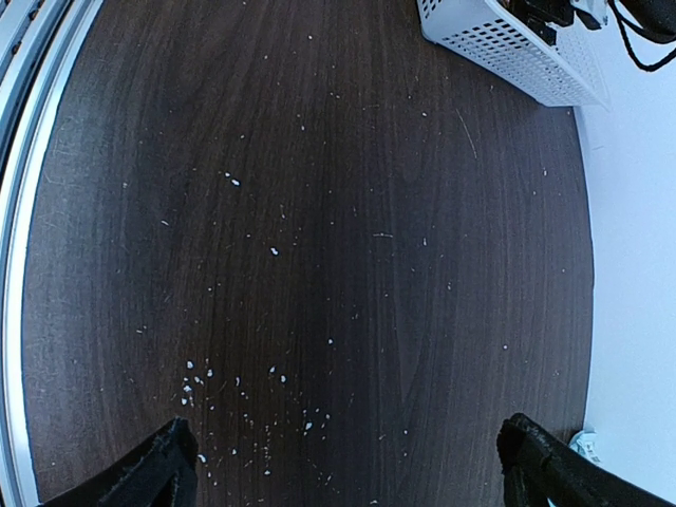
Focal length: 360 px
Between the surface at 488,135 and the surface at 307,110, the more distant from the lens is the surface at 488,135.
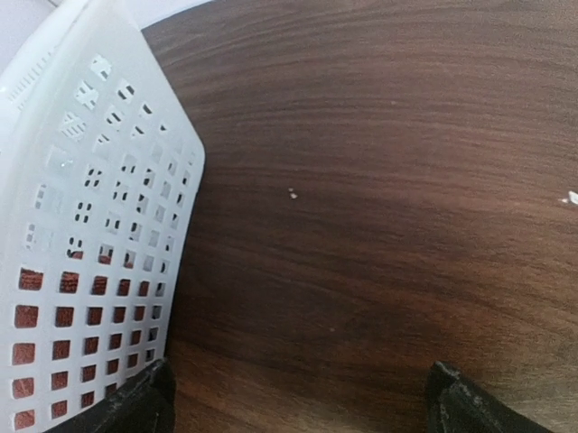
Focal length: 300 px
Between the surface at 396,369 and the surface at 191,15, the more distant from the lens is the surface at 191,15.
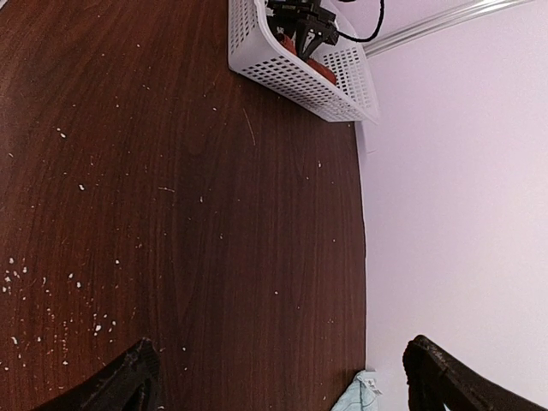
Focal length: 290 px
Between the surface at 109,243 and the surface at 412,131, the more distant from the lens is the surface at 412,131.
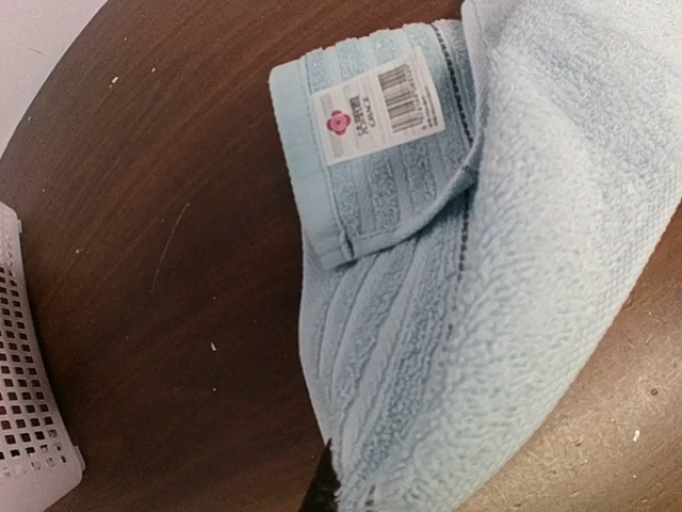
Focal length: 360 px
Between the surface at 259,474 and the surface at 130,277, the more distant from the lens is the surface at 130,277.
